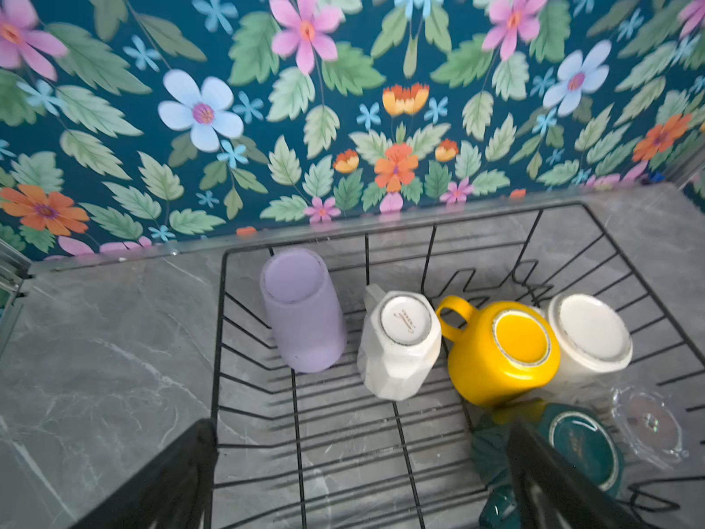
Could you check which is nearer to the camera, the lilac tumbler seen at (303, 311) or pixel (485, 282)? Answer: the lilac tumbler seen at (303, 311)
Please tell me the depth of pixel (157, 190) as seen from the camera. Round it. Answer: 42 centimetres
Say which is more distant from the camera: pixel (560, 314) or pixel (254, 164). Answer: pixel (254, 164)
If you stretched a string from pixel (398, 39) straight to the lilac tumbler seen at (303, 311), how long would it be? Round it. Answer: 30 centimetres
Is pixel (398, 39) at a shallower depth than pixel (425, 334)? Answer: no
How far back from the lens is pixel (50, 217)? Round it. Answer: 43 centimetres
